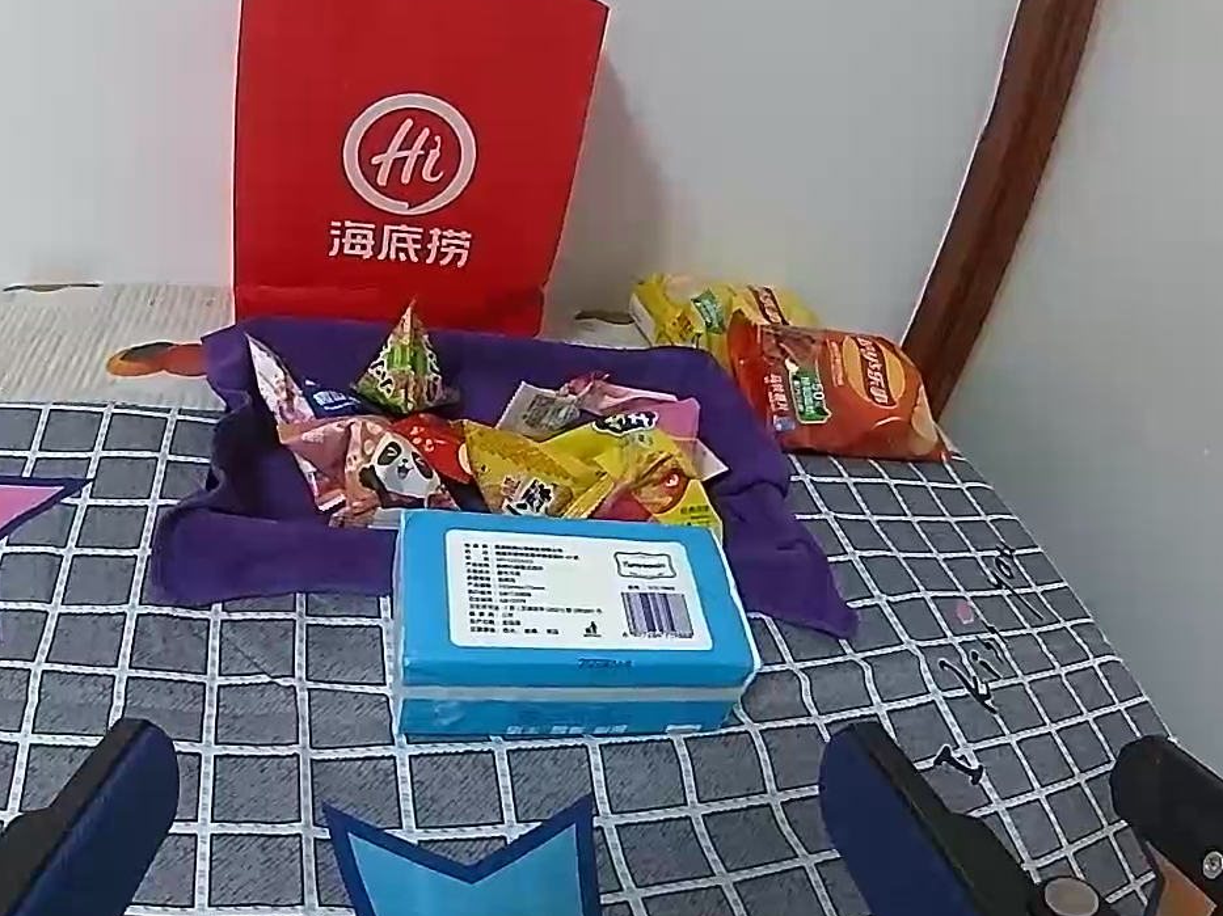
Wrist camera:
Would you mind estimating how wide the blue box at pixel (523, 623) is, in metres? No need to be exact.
0.10m.
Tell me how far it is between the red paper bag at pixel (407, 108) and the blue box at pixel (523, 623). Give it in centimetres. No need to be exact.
32cm.
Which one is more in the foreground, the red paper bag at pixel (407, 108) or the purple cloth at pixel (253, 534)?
The purple cloth.
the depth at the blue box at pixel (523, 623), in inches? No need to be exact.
13in.
